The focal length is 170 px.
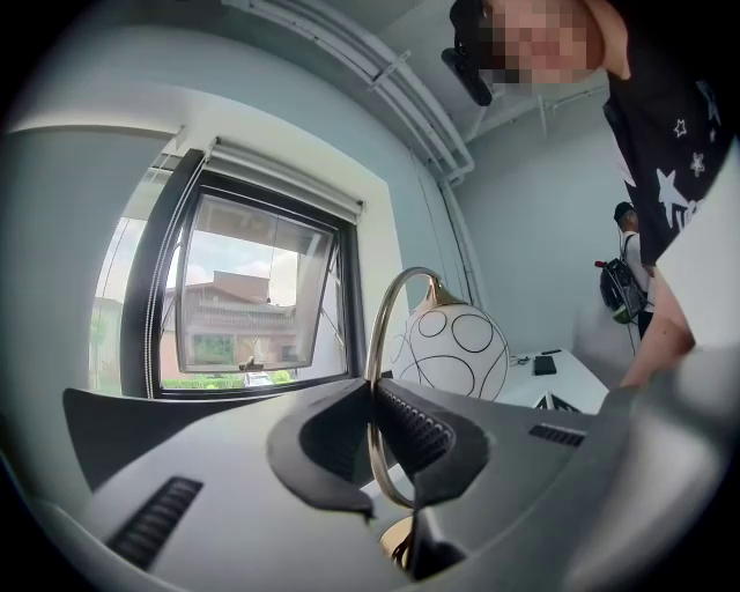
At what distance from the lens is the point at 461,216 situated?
1.60 m

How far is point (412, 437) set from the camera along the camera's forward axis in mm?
68

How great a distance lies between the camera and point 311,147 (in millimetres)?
512

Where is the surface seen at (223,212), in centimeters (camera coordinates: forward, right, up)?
(56.6, -61.9, 35.0)

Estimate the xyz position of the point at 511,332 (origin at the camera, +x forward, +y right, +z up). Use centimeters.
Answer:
(133.9, 130.3, -34.7)

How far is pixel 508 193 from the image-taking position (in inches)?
54.44

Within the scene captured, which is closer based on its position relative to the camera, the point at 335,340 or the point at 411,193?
the point at 335,340

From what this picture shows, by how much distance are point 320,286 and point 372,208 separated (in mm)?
471

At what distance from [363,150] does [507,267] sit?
157.7 centimetres

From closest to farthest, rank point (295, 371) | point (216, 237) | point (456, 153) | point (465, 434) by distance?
point (465, 434) → point (216, 237) → point (295, 371) → point (456, 153)

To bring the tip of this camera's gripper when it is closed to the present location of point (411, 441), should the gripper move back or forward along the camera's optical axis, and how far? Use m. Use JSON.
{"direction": "back", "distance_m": 0.041}

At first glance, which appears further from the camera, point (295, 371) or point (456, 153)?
point (456, 153)

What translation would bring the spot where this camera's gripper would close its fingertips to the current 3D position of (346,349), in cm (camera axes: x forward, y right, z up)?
(60.7, -11.1, -18.0)

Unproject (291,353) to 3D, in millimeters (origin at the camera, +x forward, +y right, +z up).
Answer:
(818, -399, -296)

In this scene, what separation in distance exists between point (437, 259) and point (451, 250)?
42.8 cm

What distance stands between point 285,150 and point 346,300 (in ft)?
2.17

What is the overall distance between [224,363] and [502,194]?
2.55 meters

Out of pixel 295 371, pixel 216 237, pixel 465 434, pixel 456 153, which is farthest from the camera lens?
pixel 456 153

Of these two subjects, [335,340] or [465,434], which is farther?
[335,340]

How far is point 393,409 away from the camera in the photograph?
0.08 metres

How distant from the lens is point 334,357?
76.9 cm

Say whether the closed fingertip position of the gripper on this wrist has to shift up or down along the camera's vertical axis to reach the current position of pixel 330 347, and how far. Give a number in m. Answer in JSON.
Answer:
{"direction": "down", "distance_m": 0.199}

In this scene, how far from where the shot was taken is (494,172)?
57.44 inches

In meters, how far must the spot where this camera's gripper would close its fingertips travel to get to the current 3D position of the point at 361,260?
0.73

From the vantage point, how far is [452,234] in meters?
1.50

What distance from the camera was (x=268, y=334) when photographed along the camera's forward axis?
76.8 cm

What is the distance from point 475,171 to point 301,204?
2064 mm
